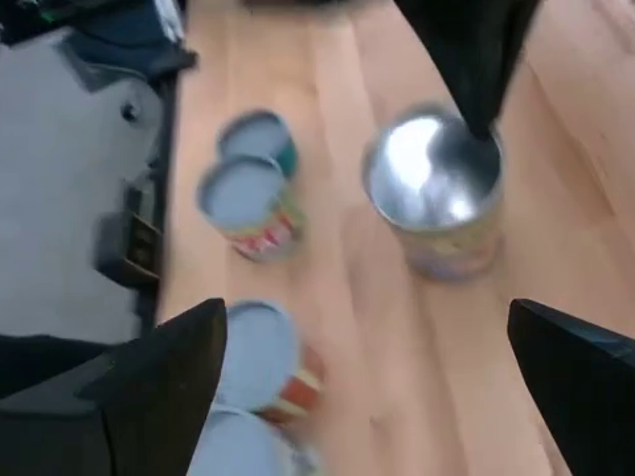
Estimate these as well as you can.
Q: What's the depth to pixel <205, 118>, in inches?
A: 17.3 in
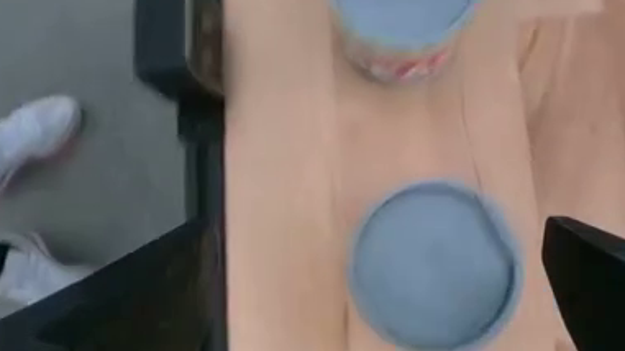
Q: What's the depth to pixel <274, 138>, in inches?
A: 10.6 in
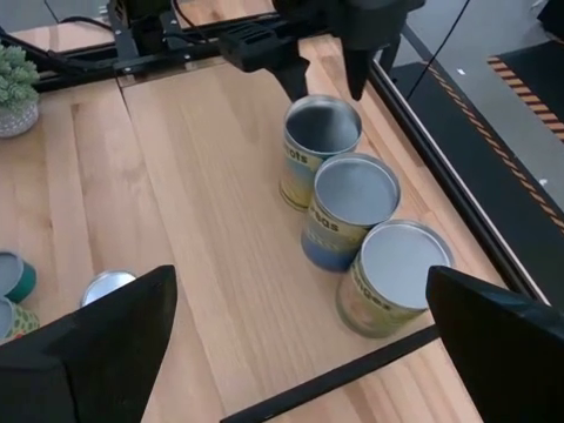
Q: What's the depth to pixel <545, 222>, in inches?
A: 61.3 in
